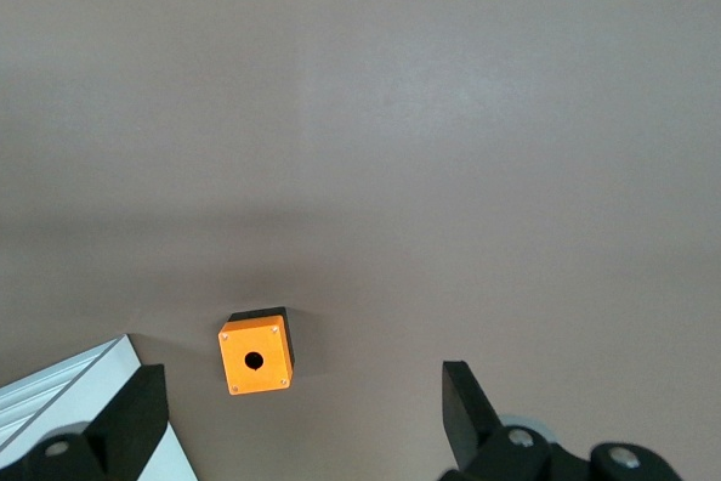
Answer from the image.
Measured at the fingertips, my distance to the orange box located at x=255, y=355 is 43 cm.
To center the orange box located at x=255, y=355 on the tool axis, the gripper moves 8 cm left and 17 cm down.
